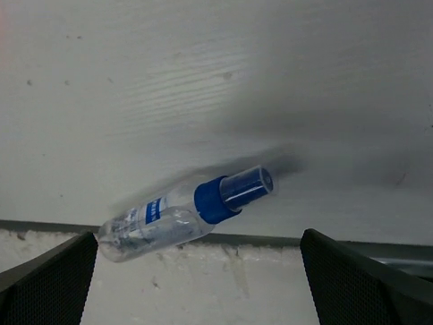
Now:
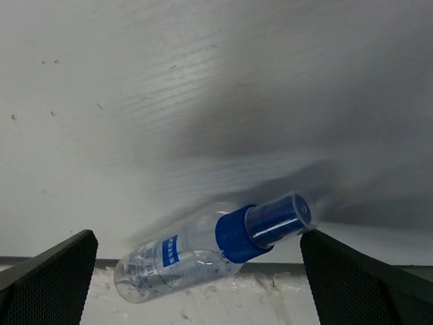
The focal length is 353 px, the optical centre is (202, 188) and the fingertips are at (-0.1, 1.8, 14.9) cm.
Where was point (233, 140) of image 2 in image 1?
[217, 120]
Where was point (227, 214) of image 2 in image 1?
[205, 182]
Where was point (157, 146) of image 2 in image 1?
[154, 121]
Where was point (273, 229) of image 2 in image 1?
[242, 194]
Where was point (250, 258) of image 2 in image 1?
[222, 220]
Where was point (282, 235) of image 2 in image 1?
[249, 200]
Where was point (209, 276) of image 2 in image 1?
[183, 237]
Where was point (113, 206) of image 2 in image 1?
[106, 173]
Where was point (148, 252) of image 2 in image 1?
[133, 213]
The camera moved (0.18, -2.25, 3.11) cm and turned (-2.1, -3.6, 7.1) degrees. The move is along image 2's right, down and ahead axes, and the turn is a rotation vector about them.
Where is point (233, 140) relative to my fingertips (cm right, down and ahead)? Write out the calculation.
Match in image 1: (217, 120)
Lens distortion: small
With the camera's turn undone = (217, 120) rotated by (2.1, 3.6, -7.1) degrees = (230, 103)
Parallax in y = 103 - 140 = -37 px
Pixels from centre = 103 - 188 = -85 px
Depth = (focal length * move down - pixels from centre * move ahead) / parallax = (353 * (-2.25) - (-85) * 3.11) / (-37) = (-794.25 - (-264.35)) / (-37) = -529.9 / (-37) = 14.3 cm
Right of the camera = (x - centre x) * depth / focal length = (233 - 202) * 14.3 / 353 = 1.3 cm
Down from the camera = (y - centre y) * depth / focal length = (140 - 188) * 14.3 / 353 = -1.9 cm
Offset = (right, down, depth) - fingertips = (1.3, -1.9, 14.3) - (-0.1, 1.8, 14.9) = (1.4, -3.7, -0.6) cm
Between the fingers? no
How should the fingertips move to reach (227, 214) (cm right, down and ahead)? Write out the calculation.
Match in image 1: (205, 182)
Lens distortion: small
With the camera's turn undone = (205, 182) rotated by (2.1, 3.6, -7.1) degrees = (226, 167)
Parallax in y = 167 - 214 = -47 px
Pixels from centre = 167 - 188 = -21 px
Depth = (focal length * move down - pixels from centre * move ahead) / parallax = (353 * (-2.25) - (-21) * 3.11) / (-47) = (-794.25 - (-65.31)) / (-47) = -728.94 / (-47) = 15.5 cm
Right of the camera = (x - centre x) * depth / focal length = (227 - 202) * 15.5 / 353 = 1.1 cm
Down from the camera = (y - centre y) * depth / focal length = (214 - 188) * 15.5 / 353 = 1.1 cm
Offset = (right, down, depth) - fingertips = (1.1, 1.1, 15.5) - (-0.1, 1.8, 14.9) = (1.2, -0.7, 0.6) cm
Between the fingers? maybe
